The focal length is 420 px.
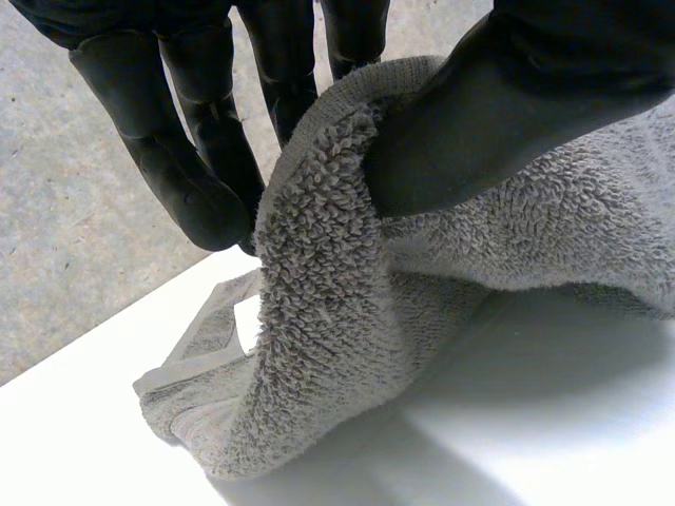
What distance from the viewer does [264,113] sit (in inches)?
28.14

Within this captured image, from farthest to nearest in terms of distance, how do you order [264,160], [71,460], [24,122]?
[264,160] > [24,122] > [71,460]

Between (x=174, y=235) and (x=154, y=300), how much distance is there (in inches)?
4.42

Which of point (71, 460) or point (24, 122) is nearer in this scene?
point (71, 460)

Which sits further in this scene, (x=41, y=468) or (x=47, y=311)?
(x=47, y=311)

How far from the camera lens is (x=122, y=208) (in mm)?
625

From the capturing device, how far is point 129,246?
63.7 centimetres

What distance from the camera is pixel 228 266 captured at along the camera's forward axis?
0.623 meters

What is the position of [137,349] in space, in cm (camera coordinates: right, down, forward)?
(-24.6, 11.4, 50.3)

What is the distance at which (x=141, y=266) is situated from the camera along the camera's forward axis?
64.9cm

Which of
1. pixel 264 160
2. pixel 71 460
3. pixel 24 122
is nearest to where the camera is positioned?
pixel 71 460

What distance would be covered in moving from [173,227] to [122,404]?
1.086ft

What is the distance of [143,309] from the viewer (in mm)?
610

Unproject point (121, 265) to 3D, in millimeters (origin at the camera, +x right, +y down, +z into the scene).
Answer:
(-334, 13, 635)

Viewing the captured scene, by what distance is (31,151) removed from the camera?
55.8 cm

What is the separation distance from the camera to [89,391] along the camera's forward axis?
451mm

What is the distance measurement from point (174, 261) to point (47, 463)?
35.7cm

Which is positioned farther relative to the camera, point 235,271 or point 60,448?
point 235,271

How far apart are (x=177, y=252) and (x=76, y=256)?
142mm

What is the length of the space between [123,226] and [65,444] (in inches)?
13.43

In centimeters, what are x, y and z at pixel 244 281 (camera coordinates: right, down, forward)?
(-11.9, 3.2, 52.1)

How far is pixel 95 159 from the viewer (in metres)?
0.598

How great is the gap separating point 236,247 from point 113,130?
0.248 meters
